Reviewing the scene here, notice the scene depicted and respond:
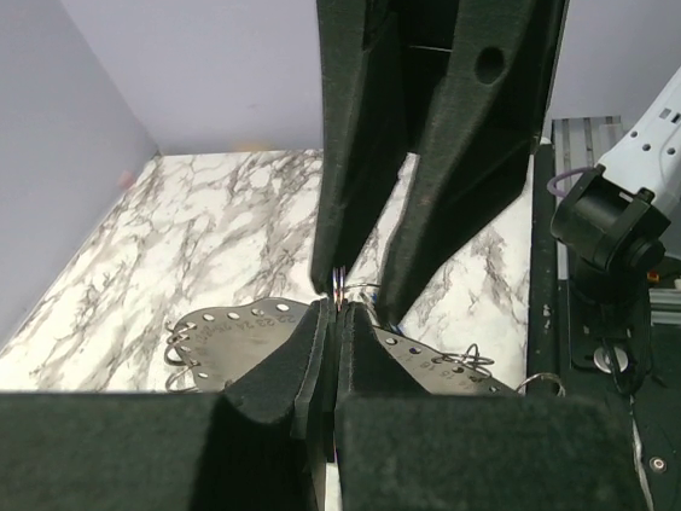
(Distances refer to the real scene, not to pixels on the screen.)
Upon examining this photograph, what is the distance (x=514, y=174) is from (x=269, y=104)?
2.312 feet

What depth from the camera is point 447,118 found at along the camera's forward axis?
0.136 m

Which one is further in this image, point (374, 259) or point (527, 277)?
point (374, 259)

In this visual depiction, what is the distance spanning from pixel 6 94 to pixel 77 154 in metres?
0.132

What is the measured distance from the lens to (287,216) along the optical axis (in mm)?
718

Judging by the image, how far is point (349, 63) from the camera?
0.146 m

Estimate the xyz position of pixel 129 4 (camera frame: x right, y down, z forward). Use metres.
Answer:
(-0.325, -0.388, 0.735)

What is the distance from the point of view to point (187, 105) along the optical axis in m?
0.862

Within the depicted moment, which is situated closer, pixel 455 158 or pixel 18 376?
pixel 455 158

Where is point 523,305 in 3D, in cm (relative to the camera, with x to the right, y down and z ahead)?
(20.3, 5.5, 51.6)

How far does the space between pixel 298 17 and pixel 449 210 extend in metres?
0.631

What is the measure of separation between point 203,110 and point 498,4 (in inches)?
32.32

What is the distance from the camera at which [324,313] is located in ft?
0.425

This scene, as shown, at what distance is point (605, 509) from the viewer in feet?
0.095

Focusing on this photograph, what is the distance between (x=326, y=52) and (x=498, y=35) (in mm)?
55

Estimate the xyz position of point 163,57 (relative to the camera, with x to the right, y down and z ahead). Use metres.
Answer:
(-0.294, -0.330, 0.794)

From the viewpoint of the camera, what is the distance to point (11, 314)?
0.716 m

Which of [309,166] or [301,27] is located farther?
[309,166]

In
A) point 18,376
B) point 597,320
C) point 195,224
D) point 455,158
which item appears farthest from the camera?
point 195,224

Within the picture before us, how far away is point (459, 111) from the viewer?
5.27 inches

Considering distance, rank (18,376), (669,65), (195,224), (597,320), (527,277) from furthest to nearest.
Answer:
(195,224)
(18,376)
(669,65)
(527,277)
(597,320)

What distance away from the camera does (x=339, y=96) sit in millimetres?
151

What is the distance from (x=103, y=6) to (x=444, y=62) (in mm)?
794
